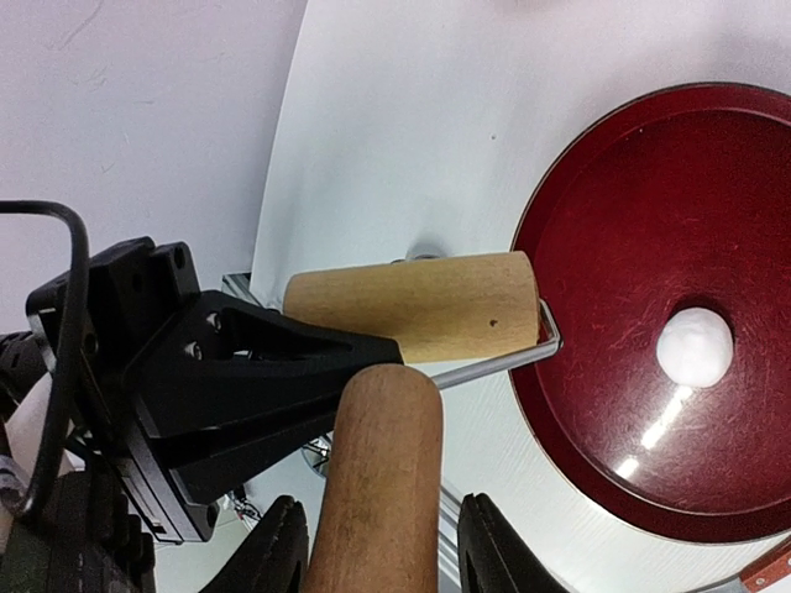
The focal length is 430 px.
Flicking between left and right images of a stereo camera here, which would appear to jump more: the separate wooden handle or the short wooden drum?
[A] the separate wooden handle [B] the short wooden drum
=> A
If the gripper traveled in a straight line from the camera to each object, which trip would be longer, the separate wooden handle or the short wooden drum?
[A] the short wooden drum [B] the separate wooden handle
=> A
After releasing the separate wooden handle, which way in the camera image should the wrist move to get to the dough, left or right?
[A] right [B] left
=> A
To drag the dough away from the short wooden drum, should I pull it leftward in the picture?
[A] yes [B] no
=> B
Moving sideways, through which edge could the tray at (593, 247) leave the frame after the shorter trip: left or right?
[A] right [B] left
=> A
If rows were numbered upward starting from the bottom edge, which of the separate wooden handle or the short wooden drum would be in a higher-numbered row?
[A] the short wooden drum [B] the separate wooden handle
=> A
